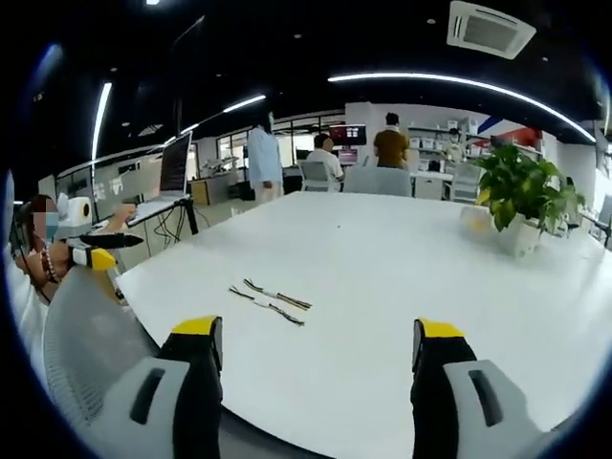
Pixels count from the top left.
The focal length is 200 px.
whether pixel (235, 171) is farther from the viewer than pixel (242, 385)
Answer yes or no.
yes

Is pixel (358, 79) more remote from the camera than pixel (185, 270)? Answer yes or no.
yes

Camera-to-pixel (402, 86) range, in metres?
about 3.66 m

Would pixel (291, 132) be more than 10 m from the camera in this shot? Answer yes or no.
no

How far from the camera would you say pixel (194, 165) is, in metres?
about 5.35 m

